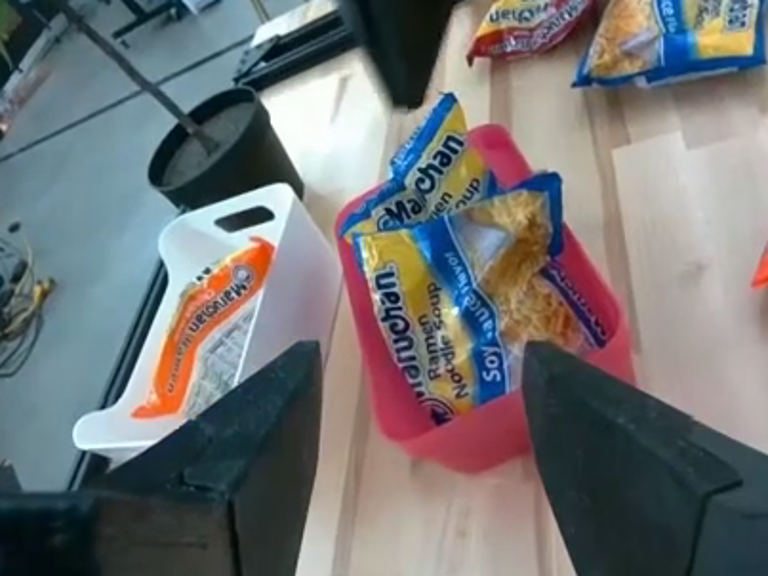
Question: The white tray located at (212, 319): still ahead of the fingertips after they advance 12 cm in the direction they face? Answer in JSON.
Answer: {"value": true}

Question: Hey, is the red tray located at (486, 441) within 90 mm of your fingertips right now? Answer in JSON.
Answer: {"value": false}

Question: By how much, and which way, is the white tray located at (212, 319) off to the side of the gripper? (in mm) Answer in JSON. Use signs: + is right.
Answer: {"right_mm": -110}

